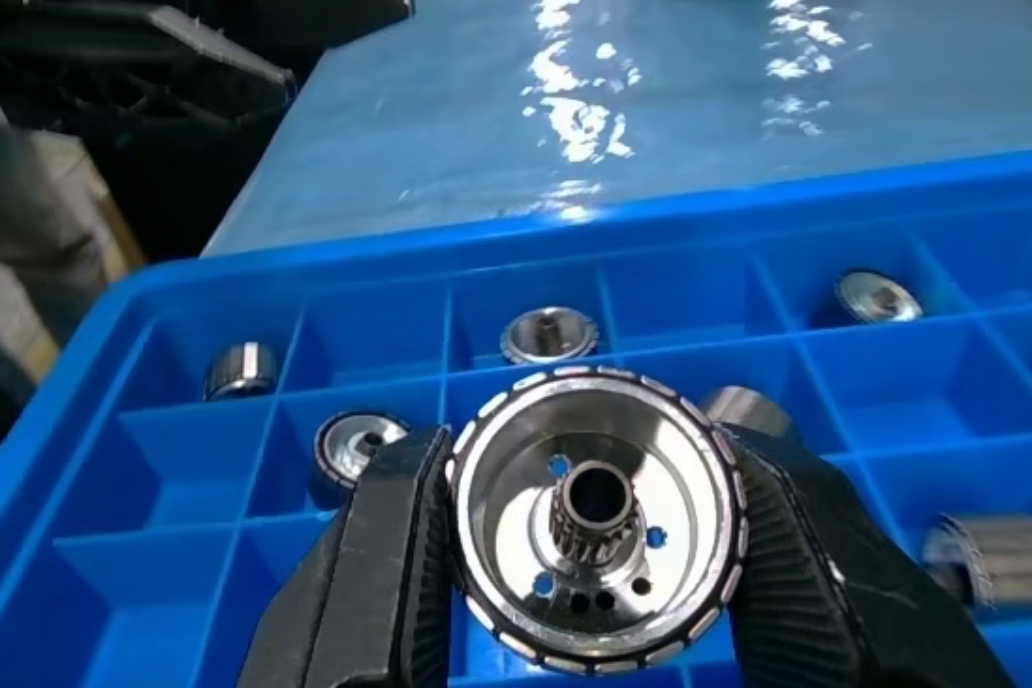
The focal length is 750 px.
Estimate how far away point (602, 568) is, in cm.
8.4
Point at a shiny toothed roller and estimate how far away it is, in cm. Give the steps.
Location: (589, 519)
Endpoints: (590, 367), (609, 671)
Apparent span = sqrt((609 - 590)^2 + (671 - 367)^2) = 305 px
Real span ≈ 3.5 cm
Distance = focal length * real span / apparent span = 750 * 3.5 / 305 = 8.6 cm
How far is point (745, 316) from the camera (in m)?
0.250
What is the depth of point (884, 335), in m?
0.212
